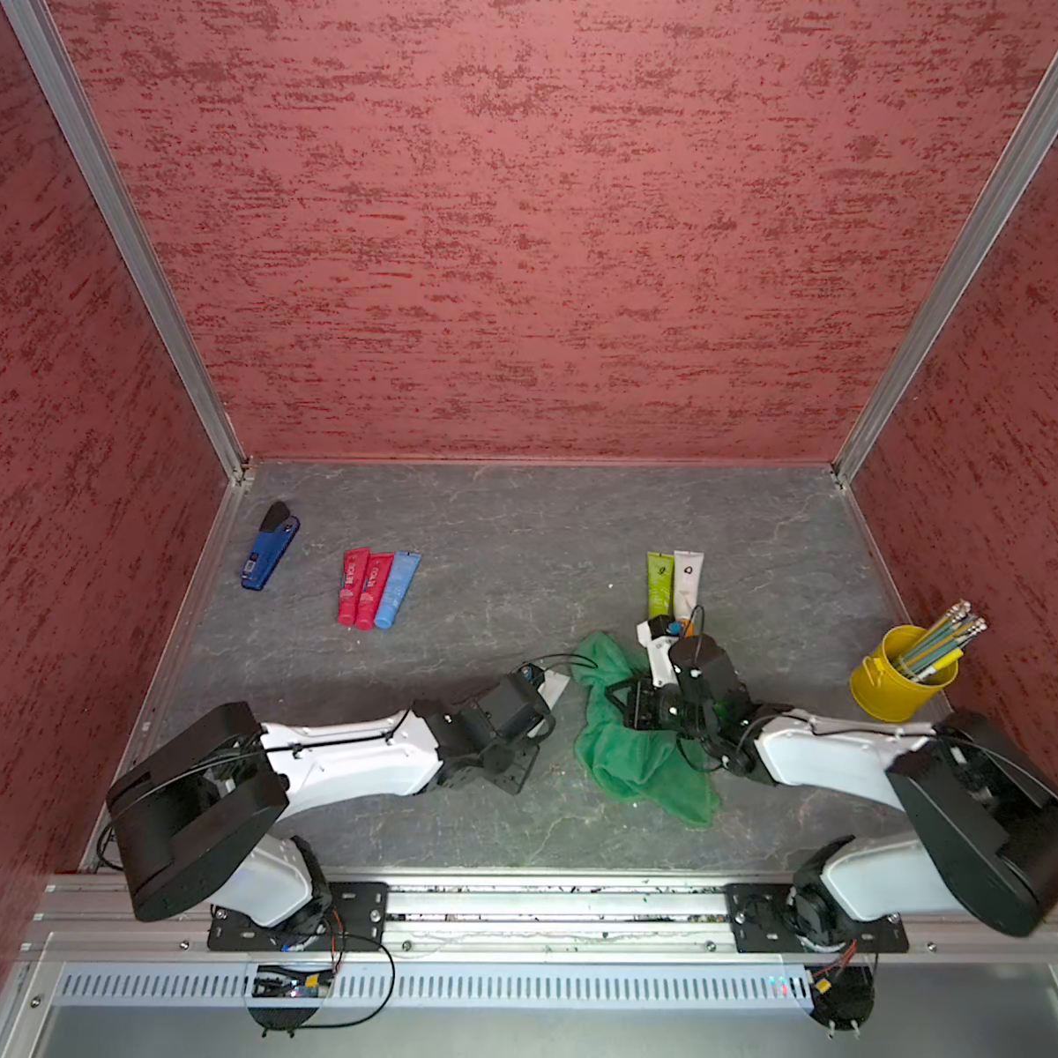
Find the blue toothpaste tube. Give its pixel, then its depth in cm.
(403, 571), 105.9 cm
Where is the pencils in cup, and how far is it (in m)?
(941, 645), 0.840 m
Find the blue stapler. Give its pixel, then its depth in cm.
(279, 527), 112.1 cm
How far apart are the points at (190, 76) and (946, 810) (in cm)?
106.3
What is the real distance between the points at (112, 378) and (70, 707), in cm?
44.6
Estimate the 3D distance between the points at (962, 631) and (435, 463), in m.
0.887
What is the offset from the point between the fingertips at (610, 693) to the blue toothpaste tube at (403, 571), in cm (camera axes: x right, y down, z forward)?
-32.1, -16.3, 14.6
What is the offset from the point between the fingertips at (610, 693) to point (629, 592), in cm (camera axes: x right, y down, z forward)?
5.2, -12.9, 14.1
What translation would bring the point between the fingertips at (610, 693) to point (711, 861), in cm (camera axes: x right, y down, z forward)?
10.9, 18.2, -11.1
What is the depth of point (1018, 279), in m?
0.855
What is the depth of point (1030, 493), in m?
0.832
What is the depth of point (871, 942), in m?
0.736
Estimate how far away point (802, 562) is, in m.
1.100
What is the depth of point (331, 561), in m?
1.089
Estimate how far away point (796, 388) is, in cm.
112.6
